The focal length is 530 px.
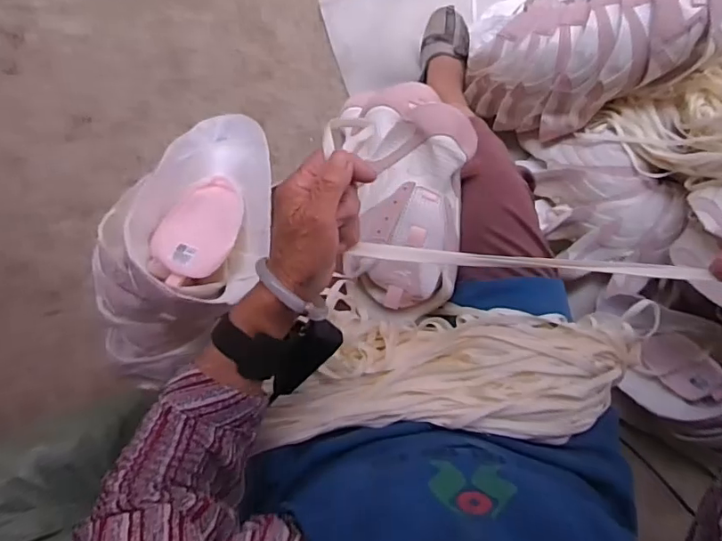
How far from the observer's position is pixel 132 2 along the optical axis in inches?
44.52

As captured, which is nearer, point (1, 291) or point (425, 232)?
point (425, 232)

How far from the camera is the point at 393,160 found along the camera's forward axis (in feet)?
1.846

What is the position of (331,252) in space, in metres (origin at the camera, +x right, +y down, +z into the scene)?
(-0.021, -0.013, 0.395)

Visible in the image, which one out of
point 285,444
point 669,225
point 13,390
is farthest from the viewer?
point 13,390

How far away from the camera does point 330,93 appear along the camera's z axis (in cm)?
102.3

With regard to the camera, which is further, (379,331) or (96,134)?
(96,134)

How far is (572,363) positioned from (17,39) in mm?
1242

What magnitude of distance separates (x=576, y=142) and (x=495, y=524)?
2.241 feet

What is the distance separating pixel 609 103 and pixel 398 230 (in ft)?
1.739

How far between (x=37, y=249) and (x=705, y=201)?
115.7 cm

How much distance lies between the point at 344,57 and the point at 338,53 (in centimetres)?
1.6

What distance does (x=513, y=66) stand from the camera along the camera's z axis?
0.817 m

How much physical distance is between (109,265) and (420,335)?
365mm

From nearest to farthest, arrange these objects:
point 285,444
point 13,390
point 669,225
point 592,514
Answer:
point 592,514
point 285,444
point 669,225
point 13,390

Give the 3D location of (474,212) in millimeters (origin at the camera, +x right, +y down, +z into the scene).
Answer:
(126, -64, 579)

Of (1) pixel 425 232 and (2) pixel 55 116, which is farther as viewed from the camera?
(2) pixel 55 116

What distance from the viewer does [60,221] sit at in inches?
42.01

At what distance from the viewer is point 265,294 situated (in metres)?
0.393

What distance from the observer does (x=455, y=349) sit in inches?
21.18

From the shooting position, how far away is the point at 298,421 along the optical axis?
0.523 meters

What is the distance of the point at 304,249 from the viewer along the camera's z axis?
382mm

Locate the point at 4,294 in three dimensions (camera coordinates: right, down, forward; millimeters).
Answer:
(-679, 45, 1077)
